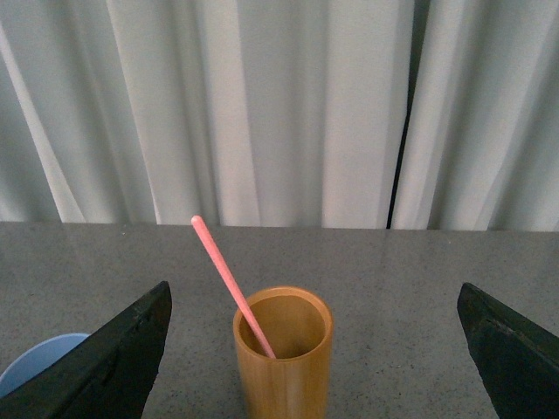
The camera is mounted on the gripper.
Input: Quick sanity check: is the blue cup at (x=49, y=351) closer than 40 centimetres to the end effector tips?
Output: yep
